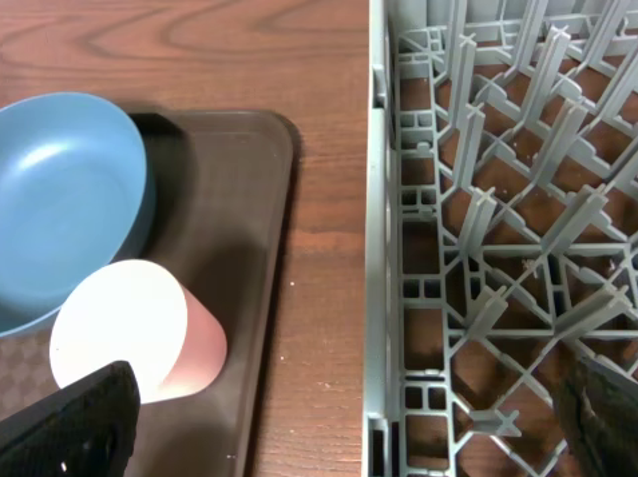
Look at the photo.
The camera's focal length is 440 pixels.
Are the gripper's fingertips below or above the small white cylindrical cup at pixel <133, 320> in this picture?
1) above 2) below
2
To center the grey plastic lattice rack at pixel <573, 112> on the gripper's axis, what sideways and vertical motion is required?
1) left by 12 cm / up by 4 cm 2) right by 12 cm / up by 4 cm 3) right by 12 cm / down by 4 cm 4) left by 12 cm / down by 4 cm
2
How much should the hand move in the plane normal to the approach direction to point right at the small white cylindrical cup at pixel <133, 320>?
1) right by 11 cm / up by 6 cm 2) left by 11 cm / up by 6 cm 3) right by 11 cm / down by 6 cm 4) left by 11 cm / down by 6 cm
4
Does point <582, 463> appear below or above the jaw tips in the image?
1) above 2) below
2
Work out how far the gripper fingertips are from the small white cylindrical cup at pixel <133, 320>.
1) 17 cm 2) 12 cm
1
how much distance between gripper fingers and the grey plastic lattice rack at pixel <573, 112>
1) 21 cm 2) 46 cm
1
